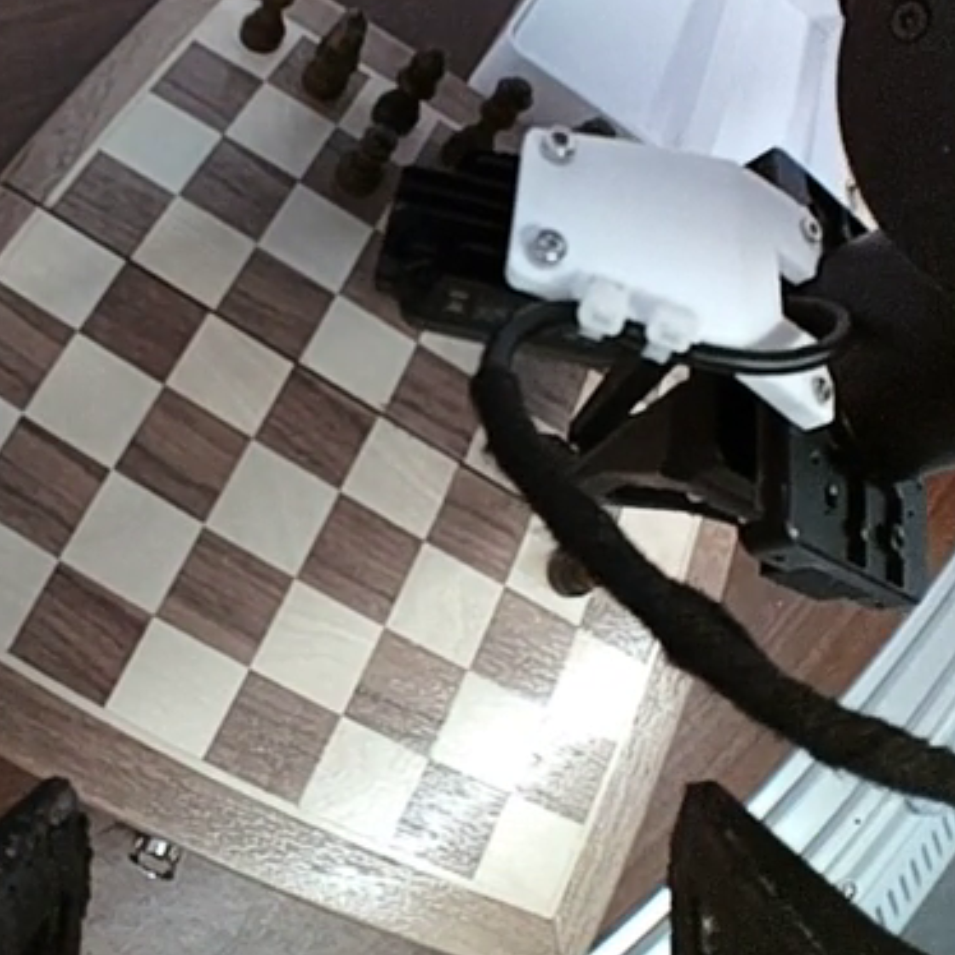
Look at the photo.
> How far is it from the fingertips to the chessboard seen at <149, 501>?
[a] 3.0 inches [b] 6.3 inches
b
> How far is the dark pawn seen at <261, 31> from the end of the gripper fingers?
[a] 10.7 inches [b] 18.7 inches
a
